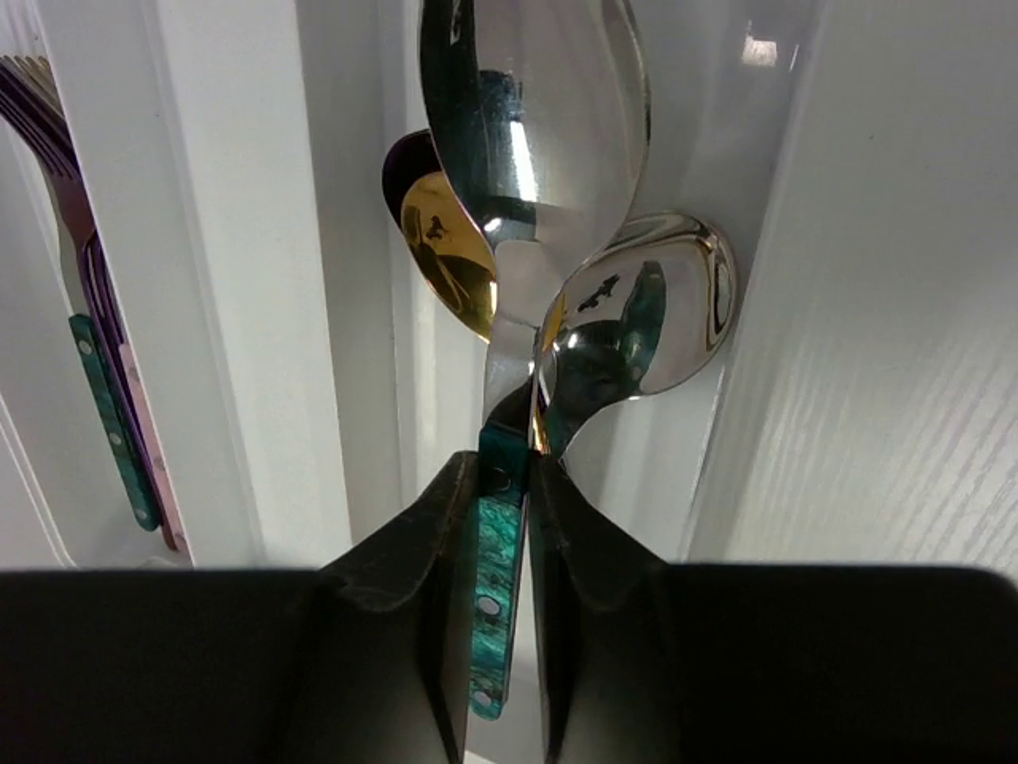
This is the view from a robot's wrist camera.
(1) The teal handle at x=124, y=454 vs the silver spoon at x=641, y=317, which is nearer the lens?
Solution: the silver spoon
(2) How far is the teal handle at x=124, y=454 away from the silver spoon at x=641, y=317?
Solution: 24.3 cm
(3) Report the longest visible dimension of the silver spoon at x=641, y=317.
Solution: 5.9 cm
